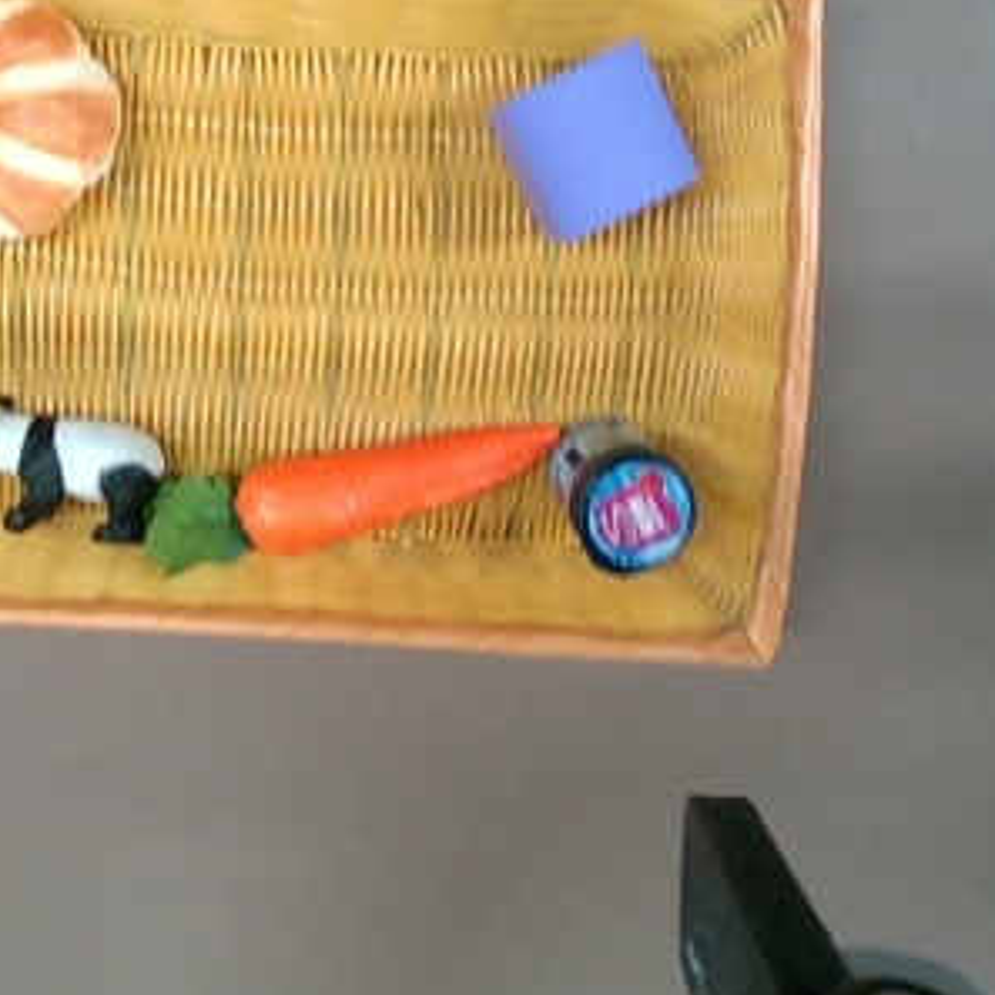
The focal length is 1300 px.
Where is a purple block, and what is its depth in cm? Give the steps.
Location: (591, 142)
Edge pixels: (519, 183), (669, 108)
Size in pixels = sqrt((669 - 519)^2 + (183 - 108)^2) = 168 px
Actual size: about 6.5 cm
Depth = focal length * actual size / size in pixels = 1300 * 6.5 / 168 = 50.3 cm
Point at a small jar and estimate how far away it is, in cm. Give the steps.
Location: (628, 500)
Edge pixels: (570, 520), (678, 466)
Size in pixels = sqrt((678 - 570)^2 + (520 - 466)^2) = 121 px
Actual size: about 4.7 cm
Depth = focal length * actual size / size in pixels = 1300 * 4.7 / 121 = 50.5 cm
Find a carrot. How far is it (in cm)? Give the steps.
Location: (316, 500)
Edge pixels: (237, 514), (535, 464)
Size in pixels = sqrt((535 - 237)^2 + (514 - 464)^2) = 302 px
Actual size: about 13.1 cm
Depth = focal length * actual size / size in pixels = 1300 * 13.1 / 302 = 56.4 cm
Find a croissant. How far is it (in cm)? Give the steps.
Location: (41, 149)
Edge pixels: (12, 240), (29, 3)
Size in pixels = sqrt((29 - 12)^2 + (240 - 3)^2) = 238 px
Actual size: about 9.6 cm
Depth = focal length * actual size / size in pixels = 1300 * 9.6 / 238 = 52.4 cm
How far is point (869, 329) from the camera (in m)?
0.590
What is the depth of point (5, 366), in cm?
58.0
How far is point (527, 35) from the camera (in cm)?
54.4
